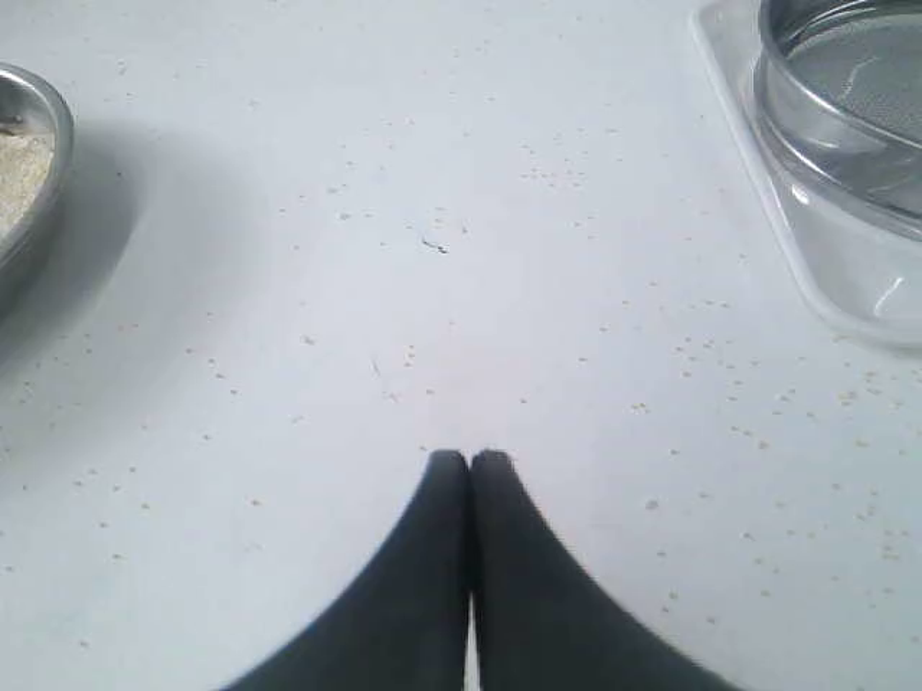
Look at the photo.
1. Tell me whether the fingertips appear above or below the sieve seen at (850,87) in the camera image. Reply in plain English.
In the camera image, the fingertips are below the sieve seen at (850,87).
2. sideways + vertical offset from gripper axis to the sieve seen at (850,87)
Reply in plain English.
The in-plane displacement from the gripper axis to the sieve seen at (850,87) amounts to 20.1 cm right and 5.2 cm up.
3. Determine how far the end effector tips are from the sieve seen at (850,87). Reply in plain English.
From the fingertips, the distance to the sieve seen at (850,87) comes to 35.5 cm.
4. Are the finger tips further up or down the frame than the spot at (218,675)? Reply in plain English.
The finger tips are further up in the frame.
